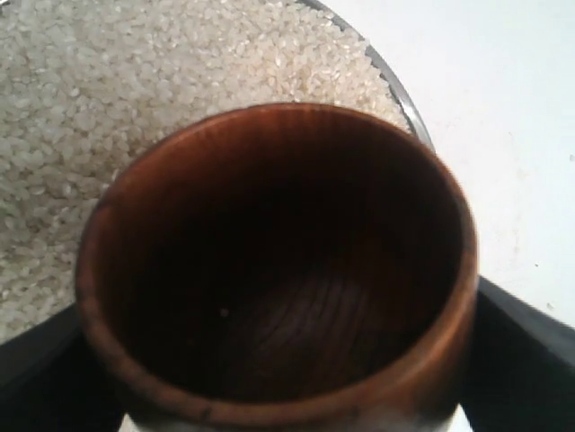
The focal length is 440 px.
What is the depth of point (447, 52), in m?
0.269
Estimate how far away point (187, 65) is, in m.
0.172
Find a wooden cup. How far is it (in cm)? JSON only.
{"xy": [279, 271], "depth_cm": 13.2}
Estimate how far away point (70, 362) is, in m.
0.078
